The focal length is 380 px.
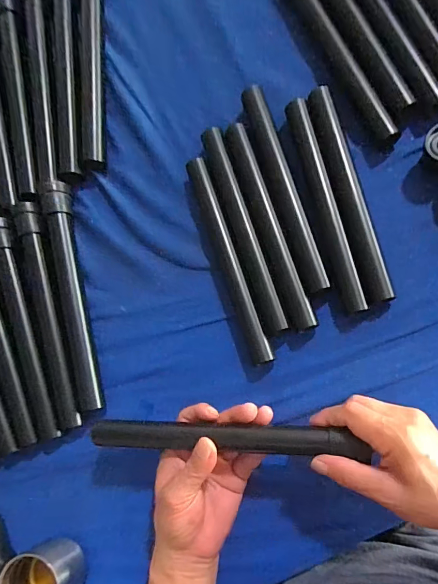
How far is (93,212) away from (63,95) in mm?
134

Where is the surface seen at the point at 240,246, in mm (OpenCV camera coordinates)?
(25, -42, 402)

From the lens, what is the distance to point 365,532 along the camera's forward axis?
33.3 cm

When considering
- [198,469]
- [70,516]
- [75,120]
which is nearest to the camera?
[198,469]

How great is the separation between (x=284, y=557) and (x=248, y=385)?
178 mm

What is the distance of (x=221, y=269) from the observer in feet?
1.35

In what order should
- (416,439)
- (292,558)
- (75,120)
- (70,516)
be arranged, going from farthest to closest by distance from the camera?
(75,120) > (70,516) > (292,558) > (416,439)

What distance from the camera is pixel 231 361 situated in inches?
15.48

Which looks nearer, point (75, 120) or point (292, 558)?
point (292, 558)

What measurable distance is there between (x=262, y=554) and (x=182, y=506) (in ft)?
0.41

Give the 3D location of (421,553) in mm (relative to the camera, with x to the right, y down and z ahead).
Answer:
(189, 245, 304)

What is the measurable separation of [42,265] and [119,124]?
17.8 centimetres

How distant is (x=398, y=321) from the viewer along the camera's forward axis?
353mm

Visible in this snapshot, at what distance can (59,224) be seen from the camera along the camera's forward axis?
0.46 meters

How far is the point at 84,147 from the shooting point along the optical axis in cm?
47.7

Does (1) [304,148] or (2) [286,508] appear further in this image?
(1) [304,148]

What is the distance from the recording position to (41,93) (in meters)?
0.50

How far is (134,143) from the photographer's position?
475mm

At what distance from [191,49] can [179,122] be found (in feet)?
0.26

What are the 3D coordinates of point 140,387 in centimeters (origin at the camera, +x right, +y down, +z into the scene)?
(-8.2, 10.6, 41.6)

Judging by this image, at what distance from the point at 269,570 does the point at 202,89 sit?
0.52 m

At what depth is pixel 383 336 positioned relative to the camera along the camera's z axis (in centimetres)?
35.4

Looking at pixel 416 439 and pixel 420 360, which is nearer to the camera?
pixel 416 439
